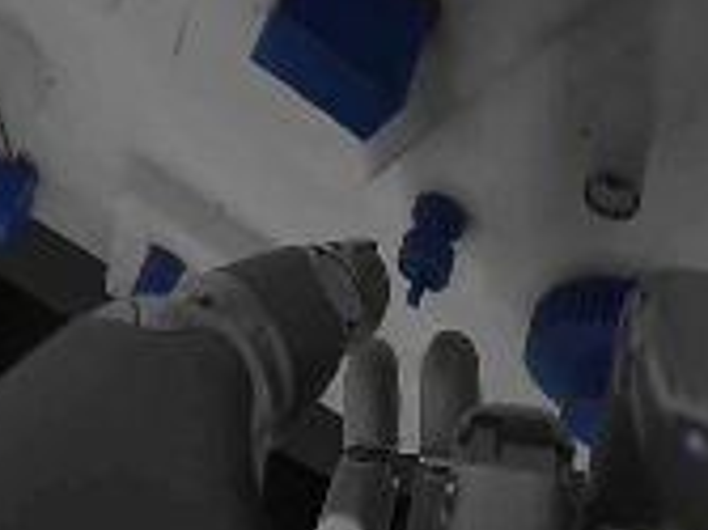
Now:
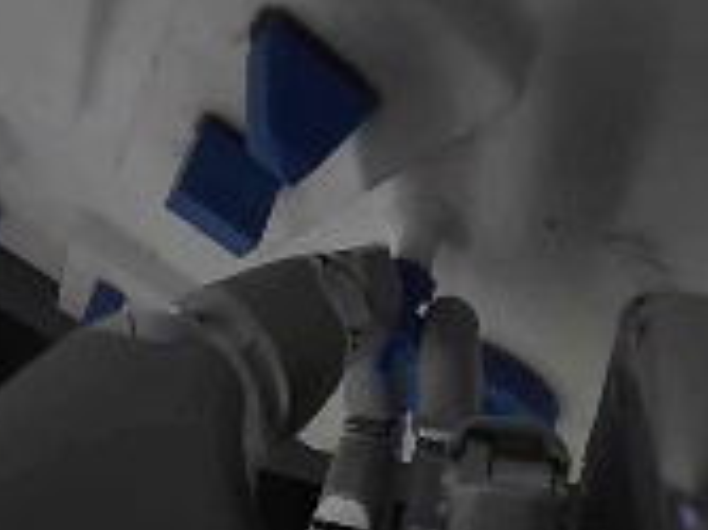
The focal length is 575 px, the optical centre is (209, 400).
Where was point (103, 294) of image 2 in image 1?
[157, 263]
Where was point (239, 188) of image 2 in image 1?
[372, 16]
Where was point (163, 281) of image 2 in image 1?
[222, 238]
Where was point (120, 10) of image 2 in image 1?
out of view
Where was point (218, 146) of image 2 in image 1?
out of view
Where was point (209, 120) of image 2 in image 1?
out of view
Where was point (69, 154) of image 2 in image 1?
[115, 72]
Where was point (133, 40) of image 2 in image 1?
out of view
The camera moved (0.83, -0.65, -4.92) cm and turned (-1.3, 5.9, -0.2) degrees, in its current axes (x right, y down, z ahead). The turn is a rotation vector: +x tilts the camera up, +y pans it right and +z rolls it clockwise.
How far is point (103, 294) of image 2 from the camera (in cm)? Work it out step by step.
Match in image 1: (157, 263)
Lens distortion: too large to triangulate
Estimated depth ≈ 25.6 cm
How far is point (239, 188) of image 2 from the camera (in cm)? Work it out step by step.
Match in image 1: (372, 16)
Lens distortion: too large to triangulate
Estimated depth ≈ 11.8 cm
